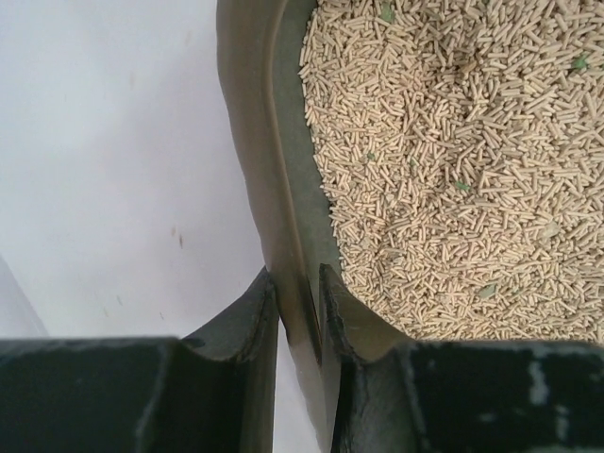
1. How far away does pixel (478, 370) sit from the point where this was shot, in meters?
0.03 meters.
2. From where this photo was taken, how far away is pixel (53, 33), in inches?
10 inches.
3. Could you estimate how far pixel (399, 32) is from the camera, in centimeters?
16 centimeters.
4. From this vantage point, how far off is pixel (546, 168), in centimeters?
16 centimeters.
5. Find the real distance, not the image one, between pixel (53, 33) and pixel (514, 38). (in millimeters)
276 millimeters.
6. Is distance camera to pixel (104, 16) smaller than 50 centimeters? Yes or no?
Yes.
